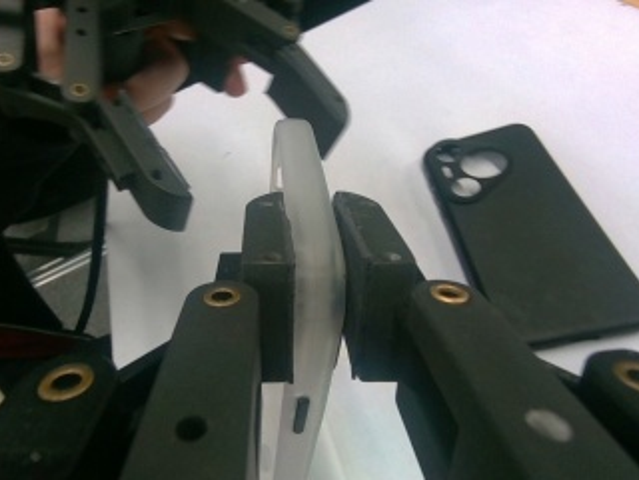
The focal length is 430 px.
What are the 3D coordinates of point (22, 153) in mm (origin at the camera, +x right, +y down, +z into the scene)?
(-159, -47, 217)

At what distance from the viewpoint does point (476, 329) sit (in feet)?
0.22

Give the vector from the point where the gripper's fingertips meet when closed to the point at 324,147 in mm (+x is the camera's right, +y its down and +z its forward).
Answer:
(4, -46, 62)

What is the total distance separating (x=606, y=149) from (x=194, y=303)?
32.4 cm

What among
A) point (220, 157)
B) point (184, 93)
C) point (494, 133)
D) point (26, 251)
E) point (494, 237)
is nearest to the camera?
point (494, 237)

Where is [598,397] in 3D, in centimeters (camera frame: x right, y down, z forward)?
(3.7, 2.1, 6.2)

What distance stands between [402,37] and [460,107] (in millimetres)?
136

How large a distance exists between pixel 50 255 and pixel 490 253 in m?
1.41

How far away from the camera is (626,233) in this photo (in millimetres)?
268

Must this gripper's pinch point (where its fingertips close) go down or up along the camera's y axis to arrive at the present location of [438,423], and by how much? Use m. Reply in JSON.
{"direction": "down", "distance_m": 0.019}

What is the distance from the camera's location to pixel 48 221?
1411 millimetres

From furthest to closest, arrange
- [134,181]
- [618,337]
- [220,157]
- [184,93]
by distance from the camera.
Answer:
[184,93] → [220,157] → [618,337] → [134,181]

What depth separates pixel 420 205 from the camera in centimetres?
31.6

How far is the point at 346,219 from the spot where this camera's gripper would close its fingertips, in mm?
21

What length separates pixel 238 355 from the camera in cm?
6.1

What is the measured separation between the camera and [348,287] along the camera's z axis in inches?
3.53

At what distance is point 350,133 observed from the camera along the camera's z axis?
0.38 meters

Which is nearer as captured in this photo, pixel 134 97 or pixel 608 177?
pixel 134 97

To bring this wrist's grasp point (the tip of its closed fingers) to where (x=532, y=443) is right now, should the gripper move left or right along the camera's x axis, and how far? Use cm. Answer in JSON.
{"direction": "right", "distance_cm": 2.5}

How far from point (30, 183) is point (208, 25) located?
0.514 ft

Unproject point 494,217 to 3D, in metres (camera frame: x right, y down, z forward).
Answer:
(0.109, -0.014, 0.284)

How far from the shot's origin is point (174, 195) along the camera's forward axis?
12.0 cm

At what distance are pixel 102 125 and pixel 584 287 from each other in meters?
0.24

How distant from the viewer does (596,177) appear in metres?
0.30

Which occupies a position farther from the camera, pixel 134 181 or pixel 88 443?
pixel 134 181

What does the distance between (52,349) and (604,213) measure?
18.33 inches

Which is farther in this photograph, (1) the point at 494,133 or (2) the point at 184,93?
(2) the point at 184,93
